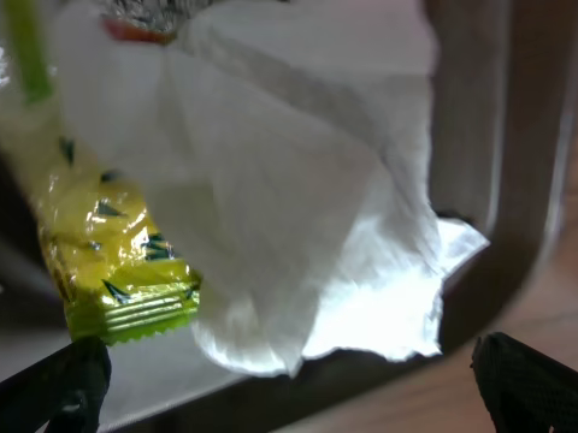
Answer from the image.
From this vantage point, how far off is pixel (506,378)? I need it in centimetres. Round it.
Answer: ~8 cm
From this vantage point, how far off is pixel (36,183)? I need it in centimetres. Round it.
Answer: ~7 cm
From this vantage point, how far off is pixel (228,399)? I need it in centimetres. Round it.
Answer: ~13 cm
